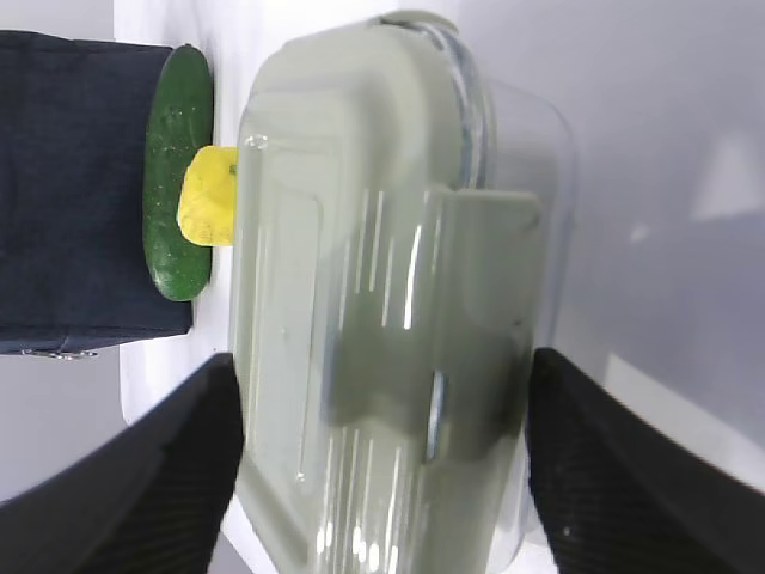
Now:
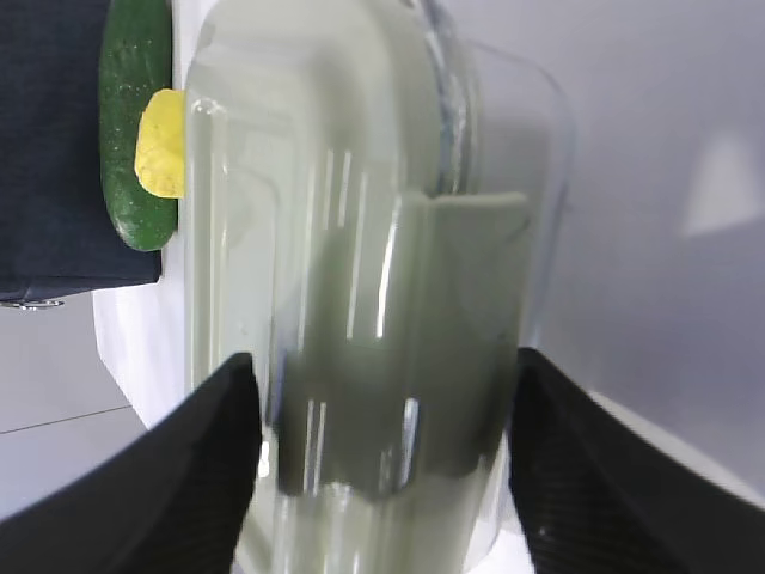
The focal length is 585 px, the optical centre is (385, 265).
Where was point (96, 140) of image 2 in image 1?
[139, 198]
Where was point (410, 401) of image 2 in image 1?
[438, 376]
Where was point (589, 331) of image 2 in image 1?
[597, 333]
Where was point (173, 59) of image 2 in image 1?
[214, 124]
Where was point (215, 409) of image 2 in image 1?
on the gripper
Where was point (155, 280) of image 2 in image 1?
[186, 331]
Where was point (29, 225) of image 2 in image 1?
[72, 276]
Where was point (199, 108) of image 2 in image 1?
[251, 143]
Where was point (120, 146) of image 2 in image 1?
[162, 202]
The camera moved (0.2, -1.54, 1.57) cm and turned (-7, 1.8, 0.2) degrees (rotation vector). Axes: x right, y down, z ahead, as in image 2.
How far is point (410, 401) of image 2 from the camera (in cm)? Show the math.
Match in image 1: (438, 376)
Lens distortion: small
Without the rotation = (438, 376) rotated by (7, -1.8, -0.2) degrees = (419, 303)
Disparity in y = 303 - 401 = -98 px
Pixels from centre = 303 - 265 = 38 px
Depth = (focal length * move down - pixels from centre * move ahead) / disparity = (585 * (-1.54) - 38 * 1.57) / (-98) = (-900.9 - 59.66) / (-98) = -960.56 / (-98) = 9.8 cm
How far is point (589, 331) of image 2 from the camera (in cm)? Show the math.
Match in image 1: (597, 333)
Lens distortion: small
Without the rotation = (597, 333) rotated by (7, -1.8, -0.2) degrees = (575, 260)
Disparity in y = 260 - 331 = -71 px
Pixels from centre = 260 - 265 = -5 px
Depth = (focal length * move down - pixels from centre * move ahead) / disparity = (585 * (-1.54) - (-5) * 1.57) / (-71) = (-900.9 - (-7.85)) / (-71) = -893.05 / (-71) = 12.6 cm
